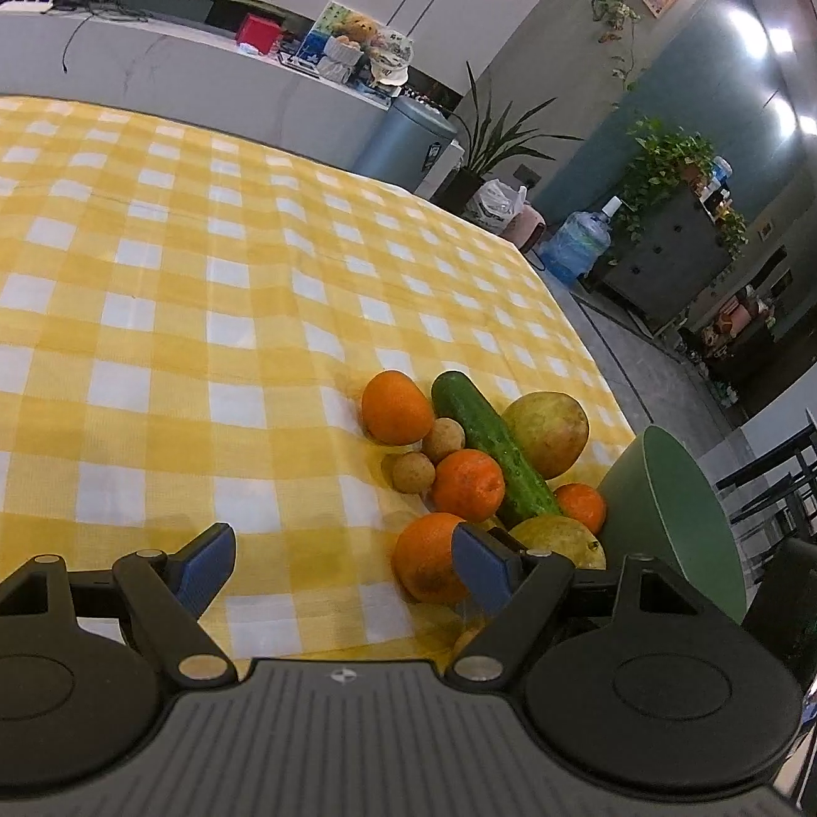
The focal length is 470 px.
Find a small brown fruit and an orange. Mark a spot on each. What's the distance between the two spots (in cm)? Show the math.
Small brown fruit: pixel (411, 472), depth ~ 25.7 cm
Orange: pixel (467, 486), depth ~ 25.3 cm
Gap in the image plane ~ 3.2 cm
Depth gap = 25.7 - 25.3 = 0.4 cm
Total distance = sqrt(gap in the image plane**2 + depth gap**2) = sqrt(3.2**2 + 0.4**2) = 3.2 cm
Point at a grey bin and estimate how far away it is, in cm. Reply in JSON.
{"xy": [411, 137], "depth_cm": 135.7}
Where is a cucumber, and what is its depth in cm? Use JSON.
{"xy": [457, 398], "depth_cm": 29.8}
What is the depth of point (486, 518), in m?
0.26
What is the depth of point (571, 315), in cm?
202.7
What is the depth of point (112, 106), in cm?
115.2
